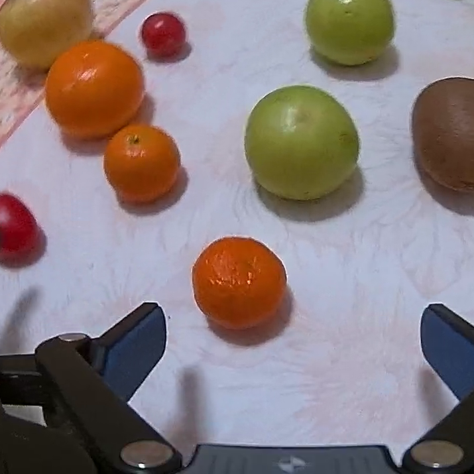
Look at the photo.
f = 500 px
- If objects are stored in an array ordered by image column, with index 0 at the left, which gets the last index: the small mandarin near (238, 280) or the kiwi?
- the kiwi
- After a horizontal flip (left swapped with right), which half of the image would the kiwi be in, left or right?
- left
